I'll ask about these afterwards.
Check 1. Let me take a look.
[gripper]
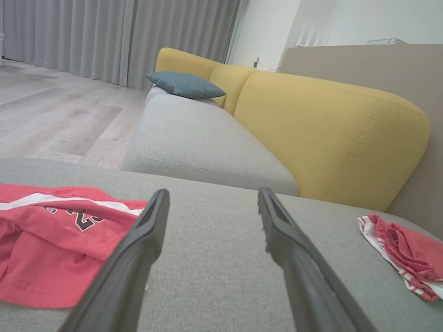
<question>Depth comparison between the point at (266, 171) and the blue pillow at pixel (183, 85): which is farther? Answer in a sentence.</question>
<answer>The blue pillow at pixel (183, 85) is more distant.</answer>
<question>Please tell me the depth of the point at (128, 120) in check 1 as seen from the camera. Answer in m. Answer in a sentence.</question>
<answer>I'd say 1.9 m.</answer>
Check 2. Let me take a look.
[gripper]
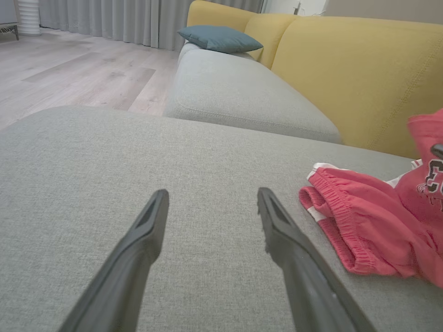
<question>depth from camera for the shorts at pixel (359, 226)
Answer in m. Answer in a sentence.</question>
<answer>It's about 0.2 m away.</answer>
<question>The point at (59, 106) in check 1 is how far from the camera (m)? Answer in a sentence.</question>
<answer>The point at (59, 106) in check 1 sits about 1.8 m away.</answer>
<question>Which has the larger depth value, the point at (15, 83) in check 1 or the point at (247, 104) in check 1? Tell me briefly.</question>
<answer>Farther: the point at (15, 83) in check 1</answer>
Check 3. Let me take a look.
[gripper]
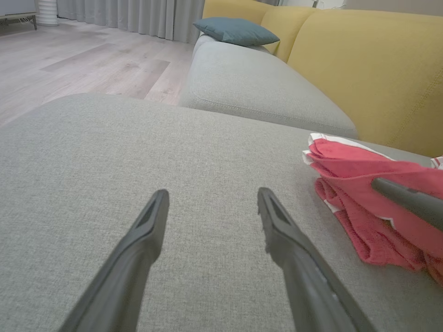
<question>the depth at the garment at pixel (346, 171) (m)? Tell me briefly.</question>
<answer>0.2 m or so.</answer>
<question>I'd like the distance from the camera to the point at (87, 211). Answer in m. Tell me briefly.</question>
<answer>Looks like 0.2 m.</answer>
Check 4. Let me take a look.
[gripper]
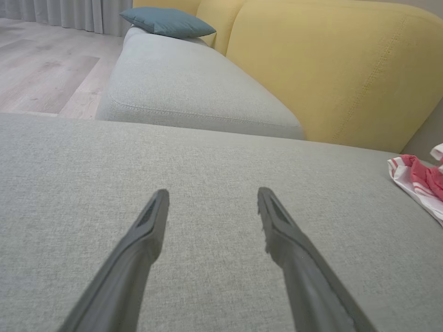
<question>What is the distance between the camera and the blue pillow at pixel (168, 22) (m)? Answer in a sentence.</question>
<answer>It's 1.4 m away.</answer>
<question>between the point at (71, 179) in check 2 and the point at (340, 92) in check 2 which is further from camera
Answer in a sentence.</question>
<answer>My answer is the point at (340, 92) in check 2.</answer>
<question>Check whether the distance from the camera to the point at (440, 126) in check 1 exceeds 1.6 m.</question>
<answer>no</answer>
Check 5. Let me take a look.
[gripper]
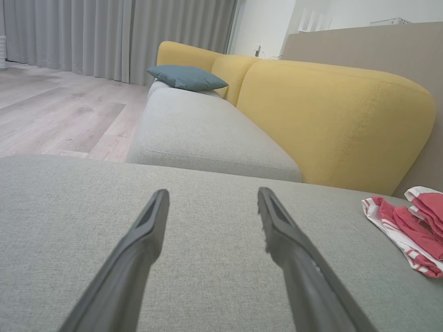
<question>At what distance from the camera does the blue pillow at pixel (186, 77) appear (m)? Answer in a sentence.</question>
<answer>The depth is 1.7 m.</answer>
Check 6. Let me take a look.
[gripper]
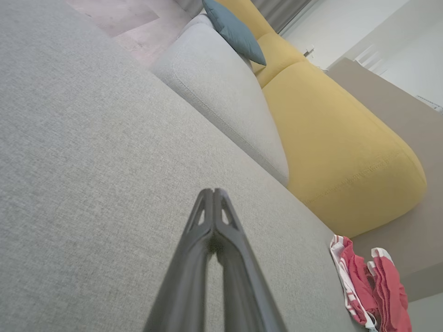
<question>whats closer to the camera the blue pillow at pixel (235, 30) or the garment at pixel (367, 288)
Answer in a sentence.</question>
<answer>The garment is the nearer one.</answer>
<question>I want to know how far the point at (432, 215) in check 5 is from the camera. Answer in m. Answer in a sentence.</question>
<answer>It's about 0.4 m away.</answer>
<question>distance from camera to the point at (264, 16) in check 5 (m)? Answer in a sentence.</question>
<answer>That's 2.2 m.</answer>
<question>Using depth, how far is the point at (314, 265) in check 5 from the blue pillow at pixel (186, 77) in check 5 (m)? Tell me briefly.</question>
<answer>Looks like 1.7 m.</answer>
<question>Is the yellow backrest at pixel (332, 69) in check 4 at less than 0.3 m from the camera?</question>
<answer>no</answer>
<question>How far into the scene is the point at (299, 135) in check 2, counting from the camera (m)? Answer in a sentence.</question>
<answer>I'd say 0.7 m.</answer>
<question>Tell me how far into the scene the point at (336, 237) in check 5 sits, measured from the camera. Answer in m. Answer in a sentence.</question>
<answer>I'd say 0.4 m.</answer>
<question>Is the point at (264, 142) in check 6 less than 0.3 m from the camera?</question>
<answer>no</answer>
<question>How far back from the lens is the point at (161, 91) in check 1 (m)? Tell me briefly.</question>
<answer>Around 1.7 m.</answer>
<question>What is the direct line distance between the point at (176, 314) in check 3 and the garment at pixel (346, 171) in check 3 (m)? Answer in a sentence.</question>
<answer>That's roughly 0.2 m.</answer>
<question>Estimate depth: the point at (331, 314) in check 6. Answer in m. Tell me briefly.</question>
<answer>Maybe 0.3 m.</answer>
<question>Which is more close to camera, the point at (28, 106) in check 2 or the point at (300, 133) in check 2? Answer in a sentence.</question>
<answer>That would be the point at (300, 133) in check 2.</answer>
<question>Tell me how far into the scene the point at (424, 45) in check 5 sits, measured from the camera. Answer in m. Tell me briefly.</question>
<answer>Looks like 0.8 m.</answer>
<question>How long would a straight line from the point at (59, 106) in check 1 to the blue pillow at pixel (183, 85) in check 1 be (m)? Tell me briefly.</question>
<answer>Estimated: 1.1 m.</answer>
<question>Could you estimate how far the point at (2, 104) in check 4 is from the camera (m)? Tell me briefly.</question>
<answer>1.0 m, roughly.</answer>
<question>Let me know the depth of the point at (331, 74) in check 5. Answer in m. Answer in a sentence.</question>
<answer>Its depth is about 0.8 m.</answer>
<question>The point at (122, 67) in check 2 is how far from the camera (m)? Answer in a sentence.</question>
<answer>I'd estimate 2.1 m.</answer>
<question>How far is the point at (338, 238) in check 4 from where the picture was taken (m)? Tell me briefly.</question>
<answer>Roughly 0.2 m from the viewpoint.</answer>
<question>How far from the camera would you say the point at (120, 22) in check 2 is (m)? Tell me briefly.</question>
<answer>Around 3.1 m.</answer>
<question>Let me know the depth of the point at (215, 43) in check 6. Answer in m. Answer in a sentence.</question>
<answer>Its depth is about 1.1 m.</answer>
